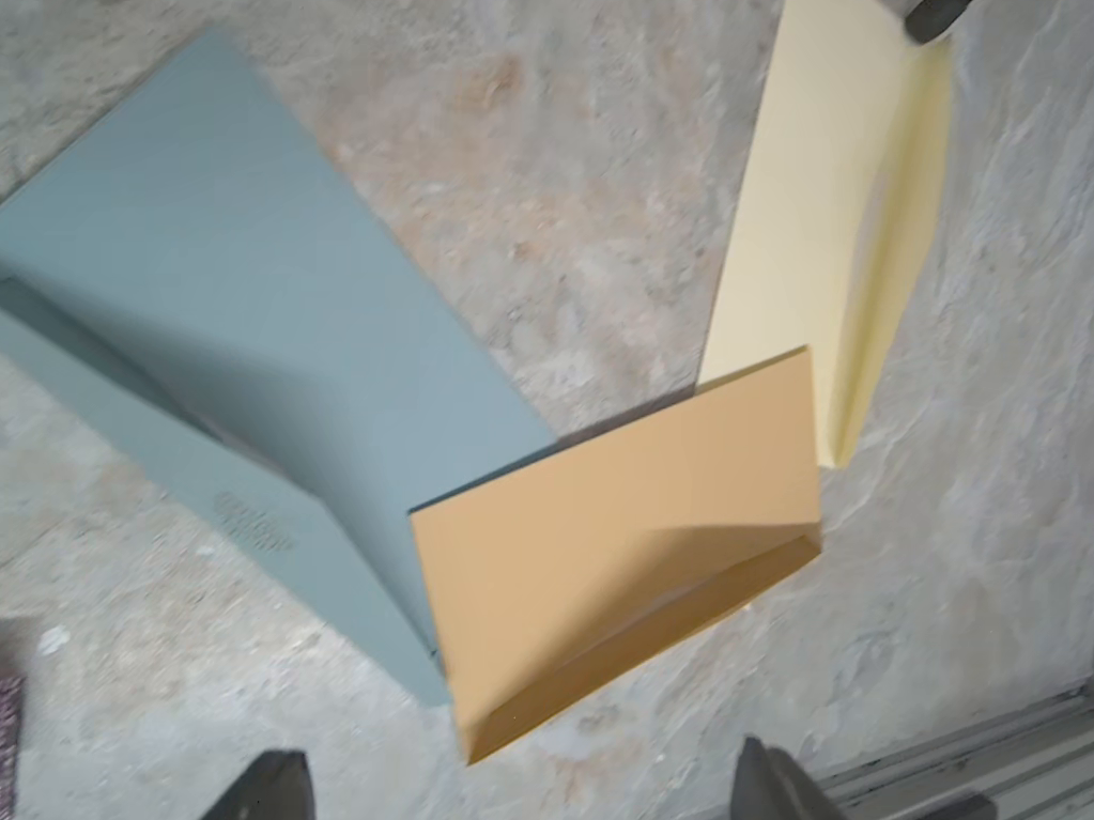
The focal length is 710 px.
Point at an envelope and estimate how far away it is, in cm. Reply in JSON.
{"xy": [609, 545], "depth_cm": 32.0}
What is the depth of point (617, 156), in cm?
29.9
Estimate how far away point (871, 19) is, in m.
0.36
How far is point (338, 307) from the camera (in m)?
0.25
